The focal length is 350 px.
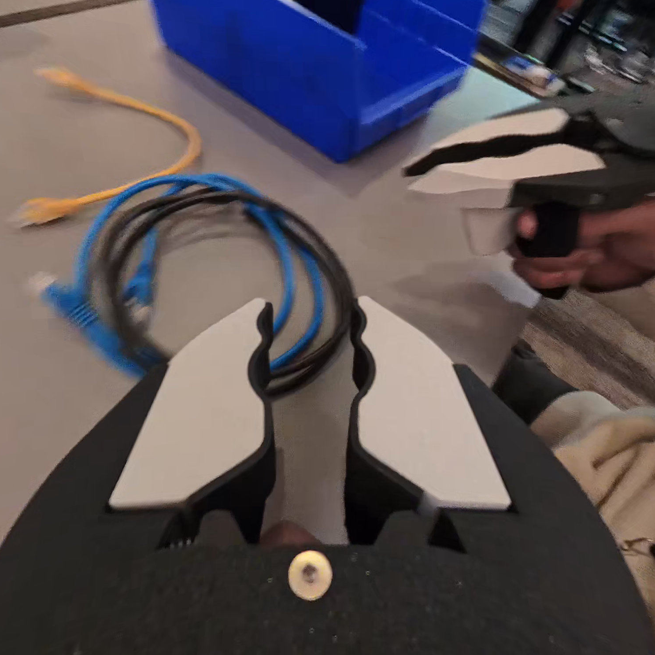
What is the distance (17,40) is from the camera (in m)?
0.35

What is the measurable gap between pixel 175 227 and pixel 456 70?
0.33m

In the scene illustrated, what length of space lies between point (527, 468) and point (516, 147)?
20.7 centimetres

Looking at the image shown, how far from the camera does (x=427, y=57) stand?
1.331 feet

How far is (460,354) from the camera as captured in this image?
0.838 ft

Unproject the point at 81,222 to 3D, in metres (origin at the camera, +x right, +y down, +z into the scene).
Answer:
(-0.178, -0.076, 0.250)

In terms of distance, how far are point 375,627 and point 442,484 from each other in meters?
0.03

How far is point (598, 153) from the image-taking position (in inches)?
7.31

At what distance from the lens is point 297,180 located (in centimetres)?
32.0

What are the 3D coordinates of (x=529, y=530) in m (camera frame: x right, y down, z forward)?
(0.033, 0.033, 0.059)

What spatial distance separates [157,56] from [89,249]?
29.5cm

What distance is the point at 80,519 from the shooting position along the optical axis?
0.189ft

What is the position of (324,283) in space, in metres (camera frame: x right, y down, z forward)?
(-0.003, -0.033, 0.265)

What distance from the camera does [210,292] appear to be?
241mm

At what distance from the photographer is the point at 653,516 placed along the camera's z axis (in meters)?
0.23

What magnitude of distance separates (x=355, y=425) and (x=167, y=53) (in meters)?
0.49

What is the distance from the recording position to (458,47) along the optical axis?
38.7cm

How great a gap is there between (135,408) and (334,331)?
15.9 centimetres
